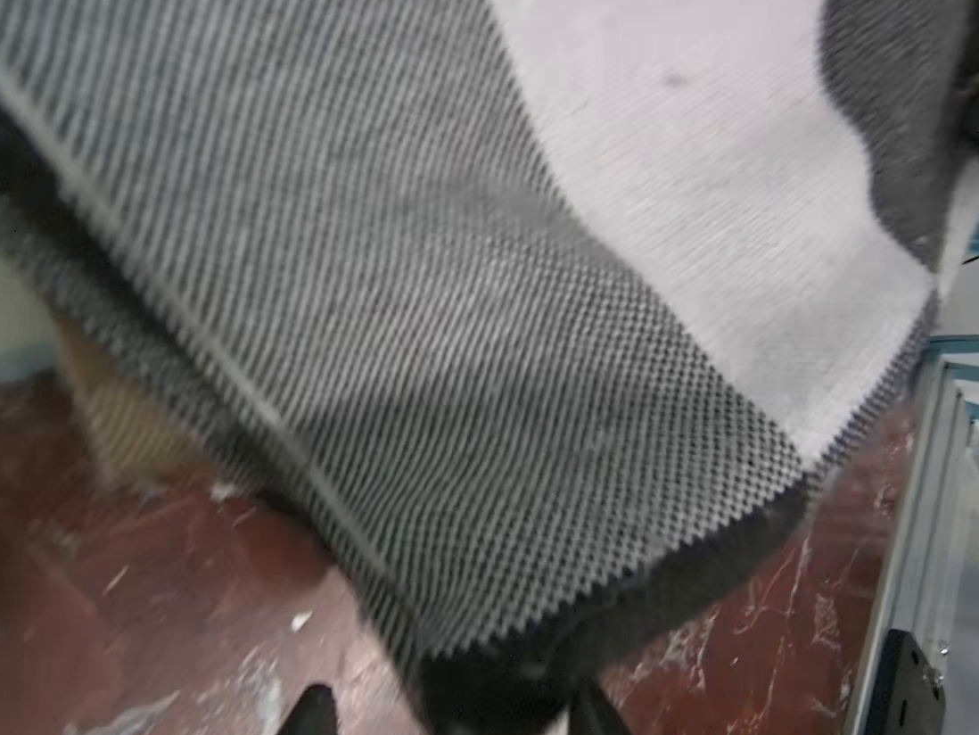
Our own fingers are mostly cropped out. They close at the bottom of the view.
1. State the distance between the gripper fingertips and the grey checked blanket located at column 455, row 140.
around 88 mm
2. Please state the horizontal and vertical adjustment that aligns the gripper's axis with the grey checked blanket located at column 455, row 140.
1 mm to the right / 74 mm up
